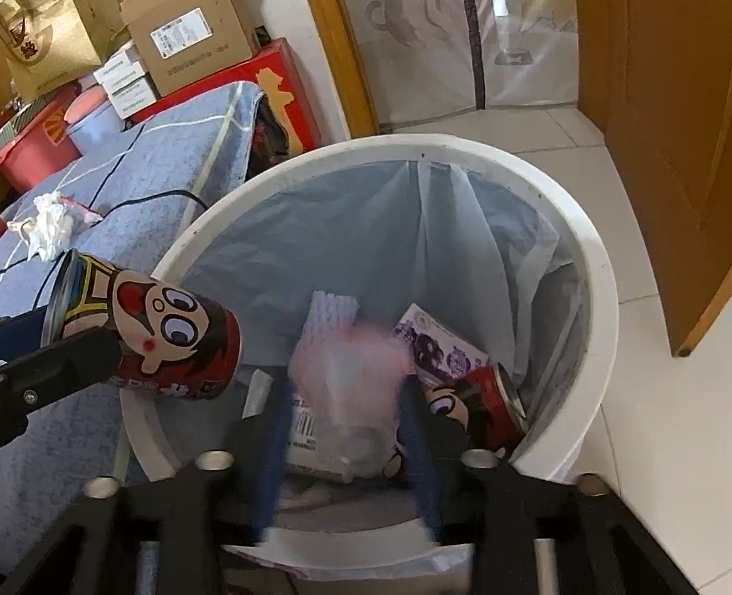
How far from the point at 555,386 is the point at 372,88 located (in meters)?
1.269

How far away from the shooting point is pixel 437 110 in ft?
4.110

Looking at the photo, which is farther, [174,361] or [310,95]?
[310,95]

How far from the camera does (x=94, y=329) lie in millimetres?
108

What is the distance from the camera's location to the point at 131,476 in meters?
0.148

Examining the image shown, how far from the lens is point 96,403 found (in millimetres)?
161

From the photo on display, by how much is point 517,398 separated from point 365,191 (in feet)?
0.539

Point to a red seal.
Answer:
[346,365]

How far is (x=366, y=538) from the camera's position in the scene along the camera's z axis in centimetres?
10.0

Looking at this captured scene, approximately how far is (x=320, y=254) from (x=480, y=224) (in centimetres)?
11.5

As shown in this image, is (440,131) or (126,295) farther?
(440,131)

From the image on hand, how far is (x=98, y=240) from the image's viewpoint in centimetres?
25.3

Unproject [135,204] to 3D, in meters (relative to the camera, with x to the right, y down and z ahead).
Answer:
(-0.191, -0.077, 0.274)

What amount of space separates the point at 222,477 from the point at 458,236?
21.3cm

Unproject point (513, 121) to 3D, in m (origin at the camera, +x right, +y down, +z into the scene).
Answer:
(0.520, -0.605, 1.175)

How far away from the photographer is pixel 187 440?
16.1cm

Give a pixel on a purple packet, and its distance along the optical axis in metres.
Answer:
(434,346), 0.262 metres

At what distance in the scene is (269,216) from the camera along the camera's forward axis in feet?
0.836

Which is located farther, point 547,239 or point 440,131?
point 440,131

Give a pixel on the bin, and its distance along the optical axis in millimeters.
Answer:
[603, 309], 128 millimeters
